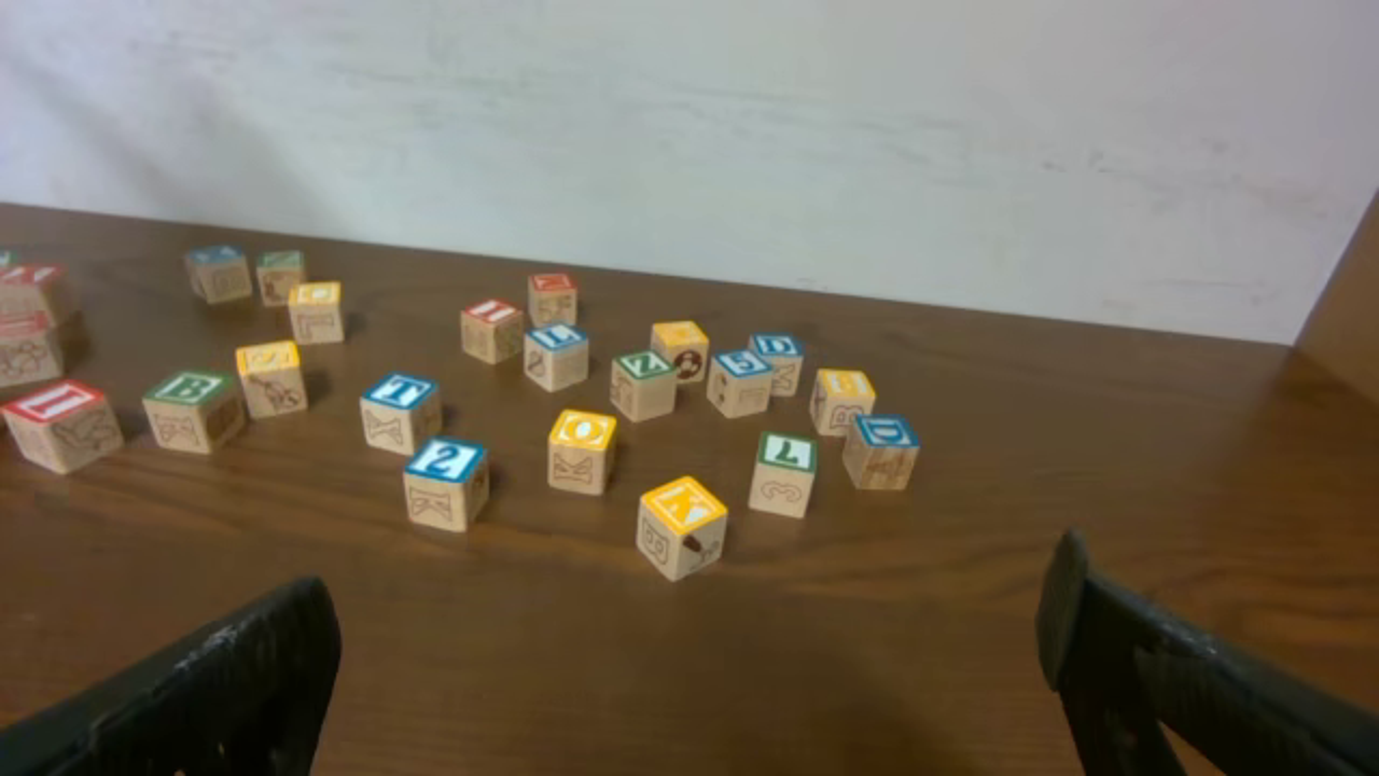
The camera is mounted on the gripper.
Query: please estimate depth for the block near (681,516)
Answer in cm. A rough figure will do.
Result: About 31 cm.
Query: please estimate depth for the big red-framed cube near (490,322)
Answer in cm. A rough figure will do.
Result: About 45 cm.
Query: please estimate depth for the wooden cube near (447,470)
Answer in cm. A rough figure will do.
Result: About 32 cm.
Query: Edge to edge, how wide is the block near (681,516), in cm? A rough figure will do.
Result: About 4 cm.
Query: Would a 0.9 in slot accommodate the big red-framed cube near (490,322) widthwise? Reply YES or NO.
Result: NO.
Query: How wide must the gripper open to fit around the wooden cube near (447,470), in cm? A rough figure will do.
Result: About 4 cm.
